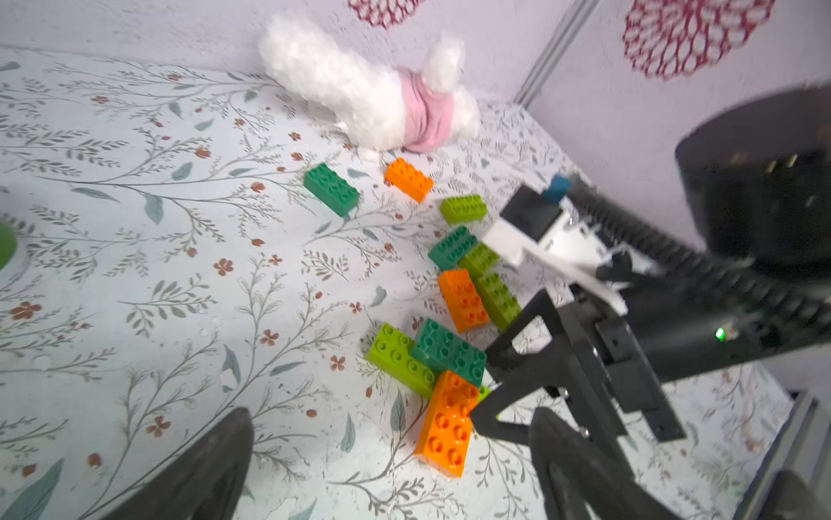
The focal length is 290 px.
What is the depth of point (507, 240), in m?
0.191
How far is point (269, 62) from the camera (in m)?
0.323
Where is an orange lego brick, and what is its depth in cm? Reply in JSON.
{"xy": [448, 427], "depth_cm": 22.9}
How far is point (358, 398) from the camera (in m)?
0.249
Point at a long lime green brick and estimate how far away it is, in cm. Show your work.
Location: (388, 354)
Edge pixels: (375, 340), (436, 380)
Apparent span = √((436 − 375)² + (380 − 340)²) = 73 px
True span ≈ 6.4 cm
Depth = focal length × true span ÷ apparent span = 290 × 6.4 ÷ 73 = 25.4 cm
